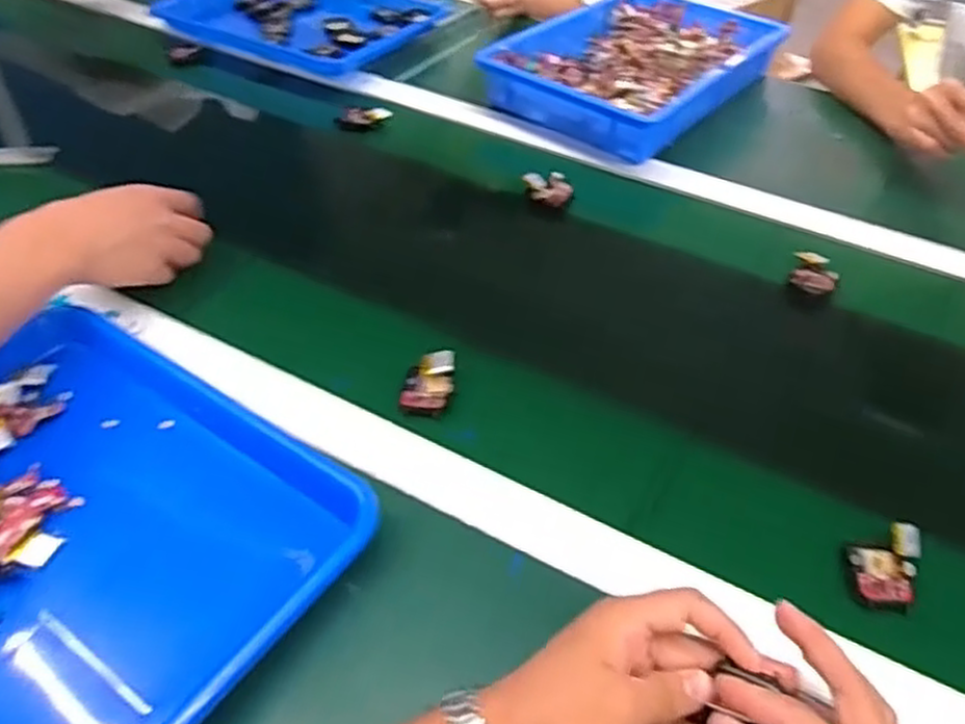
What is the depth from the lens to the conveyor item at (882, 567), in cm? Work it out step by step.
Edge pixels: (897, 522), (897, 612)
Physical size across the line of sight ≈ 5.8 cm
Apparent size = 612 − 522 = 90 px
Focal length ≈ 760 px
Depth = focal length × physical size / apparent size = 760 × 5.8 / 90 = 49.0 cm
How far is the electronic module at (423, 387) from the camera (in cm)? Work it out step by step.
Edge pixels: (432, 352), (432, 417)
Physical size across the line of sight ≈ 5.0 cm
Apparent size = 417 − 352 = 65 px
Depth = focal length × physical size / apparent size = 760 × 5.0 / 65 = 58.5 cm
